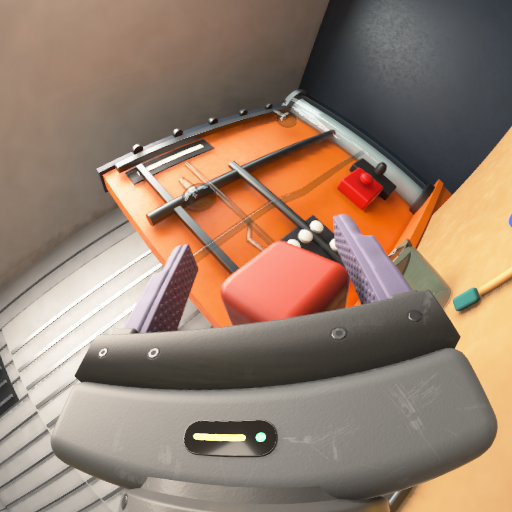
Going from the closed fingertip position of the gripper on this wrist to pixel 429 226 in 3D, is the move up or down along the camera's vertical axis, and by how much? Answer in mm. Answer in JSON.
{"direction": "up", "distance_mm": 130}

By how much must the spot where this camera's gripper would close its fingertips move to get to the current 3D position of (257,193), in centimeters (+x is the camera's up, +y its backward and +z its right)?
(35.9, -129.9, 0.5)

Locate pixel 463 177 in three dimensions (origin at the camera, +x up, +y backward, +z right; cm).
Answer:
(90.9, -212.8, 240.3)

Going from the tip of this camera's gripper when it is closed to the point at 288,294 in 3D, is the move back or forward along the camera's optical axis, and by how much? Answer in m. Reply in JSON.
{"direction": "back", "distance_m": 0.060}

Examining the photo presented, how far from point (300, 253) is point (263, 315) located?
3.5 cm

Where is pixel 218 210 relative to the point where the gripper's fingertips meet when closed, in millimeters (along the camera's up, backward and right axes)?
(236, -1175, -204)

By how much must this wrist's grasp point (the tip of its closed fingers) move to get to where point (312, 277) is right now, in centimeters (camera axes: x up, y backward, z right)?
(-1.6, 5.5, 1.9)

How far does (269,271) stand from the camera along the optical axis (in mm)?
105

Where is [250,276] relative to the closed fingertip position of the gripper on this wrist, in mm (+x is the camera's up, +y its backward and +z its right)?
(-16, 48, -6)

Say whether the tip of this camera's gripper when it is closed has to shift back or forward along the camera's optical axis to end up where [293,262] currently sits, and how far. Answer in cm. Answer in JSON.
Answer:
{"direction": "back", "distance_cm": 4.6}

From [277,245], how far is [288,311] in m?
0.04

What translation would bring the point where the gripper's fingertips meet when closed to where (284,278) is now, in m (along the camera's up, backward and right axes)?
(-0.016, 0.052, 0.008)

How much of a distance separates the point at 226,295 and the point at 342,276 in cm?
4.8

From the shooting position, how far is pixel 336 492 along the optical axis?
0.090 feet

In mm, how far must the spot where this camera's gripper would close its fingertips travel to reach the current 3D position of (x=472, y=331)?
343

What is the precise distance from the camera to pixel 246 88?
8.020 ft

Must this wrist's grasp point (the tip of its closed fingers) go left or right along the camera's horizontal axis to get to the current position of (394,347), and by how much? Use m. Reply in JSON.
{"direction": "right", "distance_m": 0.028}

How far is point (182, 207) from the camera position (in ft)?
4.02

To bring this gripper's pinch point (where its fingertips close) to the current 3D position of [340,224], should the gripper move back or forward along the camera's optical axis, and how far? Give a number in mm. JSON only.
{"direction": "back", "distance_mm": 22}

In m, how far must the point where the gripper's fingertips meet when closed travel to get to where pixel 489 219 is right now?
0.62
